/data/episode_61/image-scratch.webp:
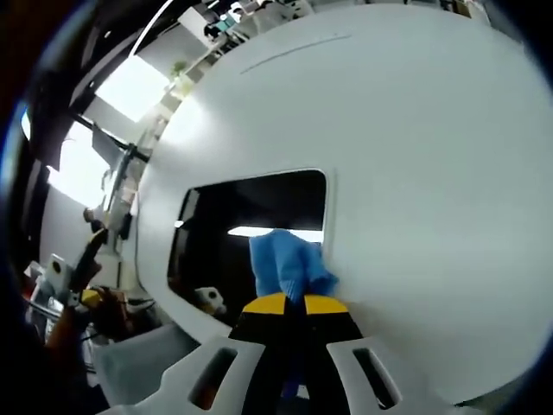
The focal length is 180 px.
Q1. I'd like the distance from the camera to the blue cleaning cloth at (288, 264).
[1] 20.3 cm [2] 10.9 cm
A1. 2

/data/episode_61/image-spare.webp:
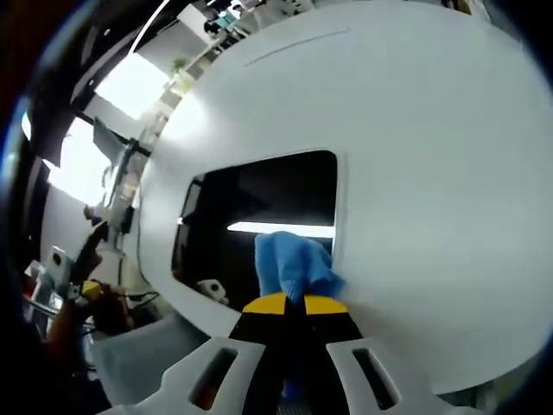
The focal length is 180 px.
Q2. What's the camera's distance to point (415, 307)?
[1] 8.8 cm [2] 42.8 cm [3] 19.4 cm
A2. 1

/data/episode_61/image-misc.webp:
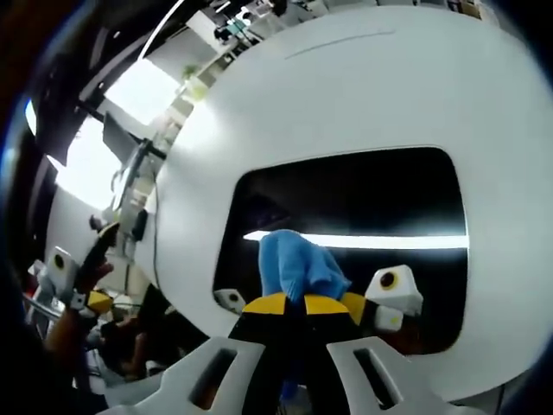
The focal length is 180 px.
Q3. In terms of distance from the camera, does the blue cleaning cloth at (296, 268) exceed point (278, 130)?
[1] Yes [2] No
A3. 2

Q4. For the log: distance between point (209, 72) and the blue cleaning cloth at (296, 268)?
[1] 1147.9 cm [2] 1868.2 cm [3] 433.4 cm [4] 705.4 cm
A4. 3

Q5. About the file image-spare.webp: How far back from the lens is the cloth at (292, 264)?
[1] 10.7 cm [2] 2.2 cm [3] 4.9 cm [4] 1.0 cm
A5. 1

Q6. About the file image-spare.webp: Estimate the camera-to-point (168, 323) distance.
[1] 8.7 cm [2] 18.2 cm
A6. 2

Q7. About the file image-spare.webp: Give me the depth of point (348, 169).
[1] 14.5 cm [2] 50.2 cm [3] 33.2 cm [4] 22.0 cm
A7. 1

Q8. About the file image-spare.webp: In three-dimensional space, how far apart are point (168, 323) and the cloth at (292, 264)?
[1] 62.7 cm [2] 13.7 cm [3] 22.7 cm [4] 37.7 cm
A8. 3

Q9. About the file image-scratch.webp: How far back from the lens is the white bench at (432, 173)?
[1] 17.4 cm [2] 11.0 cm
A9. 2

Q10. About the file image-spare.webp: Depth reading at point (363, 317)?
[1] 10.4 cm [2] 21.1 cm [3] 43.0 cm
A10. 1

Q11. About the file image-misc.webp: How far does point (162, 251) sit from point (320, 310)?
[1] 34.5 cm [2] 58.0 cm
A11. 1

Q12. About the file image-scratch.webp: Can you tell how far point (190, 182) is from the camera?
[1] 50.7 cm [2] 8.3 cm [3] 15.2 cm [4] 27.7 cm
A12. 4

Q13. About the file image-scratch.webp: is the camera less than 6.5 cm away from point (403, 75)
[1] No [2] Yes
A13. 1

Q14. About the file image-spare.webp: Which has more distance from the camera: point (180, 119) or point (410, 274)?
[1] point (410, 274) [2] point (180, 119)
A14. 2

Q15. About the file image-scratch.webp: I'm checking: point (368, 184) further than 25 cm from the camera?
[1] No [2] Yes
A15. 1

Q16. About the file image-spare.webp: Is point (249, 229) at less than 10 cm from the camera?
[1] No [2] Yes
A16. 1

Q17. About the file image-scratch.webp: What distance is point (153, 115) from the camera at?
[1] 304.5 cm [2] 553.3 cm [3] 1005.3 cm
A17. 1

